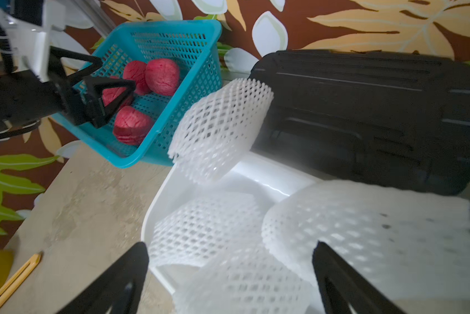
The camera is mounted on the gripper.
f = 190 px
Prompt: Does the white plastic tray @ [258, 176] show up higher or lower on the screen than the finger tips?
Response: Higher.

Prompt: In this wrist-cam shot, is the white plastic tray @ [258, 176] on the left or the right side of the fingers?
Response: Right.

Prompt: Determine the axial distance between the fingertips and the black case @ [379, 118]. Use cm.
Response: 12.0 cm.

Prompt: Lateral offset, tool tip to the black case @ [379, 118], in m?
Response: Right 0.150 m.

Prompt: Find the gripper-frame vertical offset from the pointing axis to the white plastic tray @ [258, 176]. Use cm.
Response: Down 6.2 cm.

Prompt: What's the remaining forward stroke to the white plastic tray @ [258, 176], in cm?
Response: 15.2 cm.

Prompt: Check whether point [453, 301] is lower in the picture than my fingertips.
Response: Yes.

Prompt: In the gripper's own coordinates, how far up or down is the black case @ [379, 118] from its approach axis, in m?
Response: Up 0.027 m.

